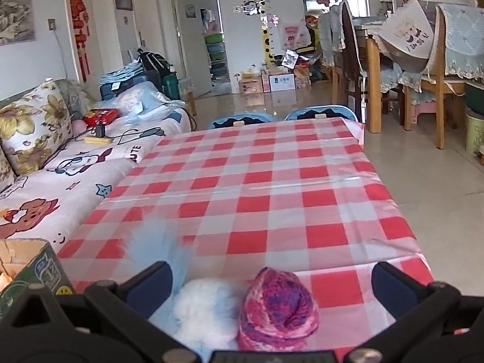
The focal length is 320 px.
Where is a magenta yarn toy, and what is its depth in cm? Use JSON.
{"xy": [278, 313], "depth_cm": 18.8}
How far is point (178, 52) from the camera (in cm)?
390.9
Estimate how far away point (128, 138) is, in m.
1.339
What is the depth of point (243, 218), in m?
0.483
